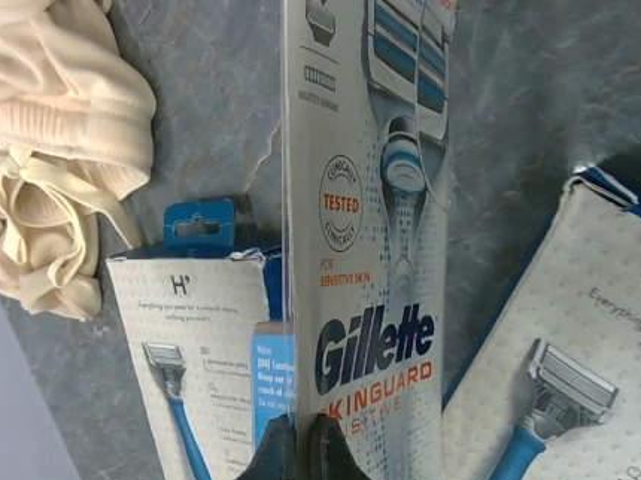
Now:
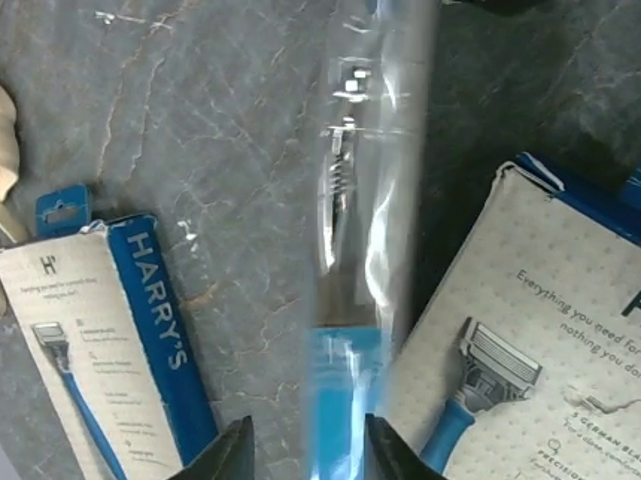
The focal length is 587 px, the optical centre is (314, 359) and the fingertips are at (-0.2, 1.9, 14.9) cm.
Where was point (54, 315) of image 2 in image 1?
[174, 337]
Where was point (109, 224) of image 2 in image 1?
[267, 254]
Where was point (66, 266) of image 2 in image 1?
[202, 289]
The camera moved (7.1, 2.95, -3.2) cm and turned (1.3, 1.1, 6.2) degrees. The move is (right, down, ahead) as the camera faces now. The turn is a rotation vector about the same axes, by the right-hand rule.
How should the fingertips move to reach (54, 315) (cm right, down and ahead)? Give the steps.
Same point in image 1: (174, 337)
Lens distortion: small
Corrected for the turn = (174, 337) rotated by (-1.3, -1.1, -6.2) degrees = (161, 366)
Parallax in x = 161 - 54 = 107 px
Pixels from centre = 161 - 314 = -153 px
Depth = (focal length * move right - pixels from centre * move ahead) / parallax = (587 * 7.1 - (-153) * (-3.2)) / 107 = (4167.7 - 489.6) / 107 = 3678.1 / 107 = 34.4 cm
Right of the camera: about -15.4 cm
Down from the camera: about -2.6 cm
From the fingertips = (right, down, depth) - fingertips = (-15.4, -2.6, 34.4) - (-0.2, 1.9, 14.9) = (-15.2, -4.5, 19.5) cm
Would closing now pinch that exact spot? no
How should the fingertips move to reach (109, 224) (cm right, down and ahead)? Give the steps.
Same point in image 1: (267, 254)
Lens distortion: small
Corrected for the turn = (267, 254) rotated by (-1.3, -1.1, -6.2) degrees = (246, 274)
Parallax in x = 246 - 109 = 137 px
Pixels from centre = 246 - 314 = -68 px
Depth = (focal length * move right - pixels from centre * move ahead) / parallax = (587 * 7.1 - (-68) * (-3.2)) / 137 = (4167.7 - 217.6) / 137 = 3950.1 / 137 = 28.8 cm
Right of the camera = (x - centre x) * depth / focal length = (109 - 314) * 28.8 / 587 = -10.1 cm
Down from the camera = (y - centre y) * depth / focal length = (224 - 359) * 28.8 / 587 = -6.6 cm
From the fingertips = (right, down, depth) - fingertips = (-10.1, -6.6, 28.8) - (-0.2, 1.9, 14.9) = (-9.9, -8.5, 13.9) cm
Would closing now pinch that exact spot? no
